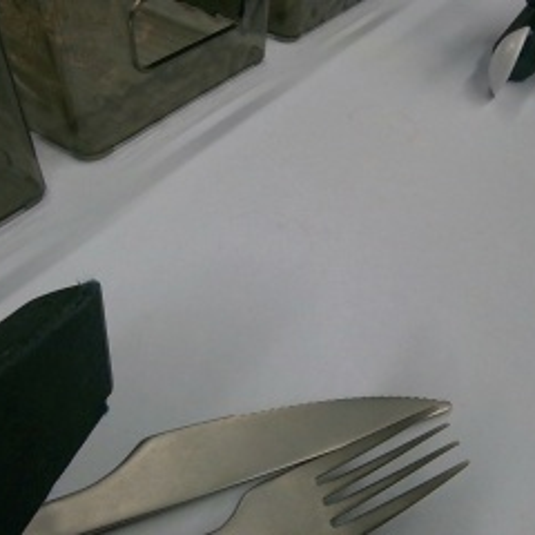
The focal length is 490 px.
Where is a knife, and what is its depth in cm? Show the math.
Location: (210, 455)
Edge pixels: (220, 420), (241, 481)
Size in pixels = √((241 - 220)² + (481 - 420)²) = 65 px
Actual size ≈ 1.9 cm
Depth = focal length × actual size / size in pixels = 490 × 1.9 / 65 = 14.3 cm
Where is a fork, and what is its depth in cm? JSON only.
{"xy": [302, 504], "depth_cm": 13.6}
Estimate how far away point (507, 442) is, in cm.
15.7
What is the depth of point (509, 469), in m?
0.15
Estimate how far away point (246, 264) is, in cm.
19.5
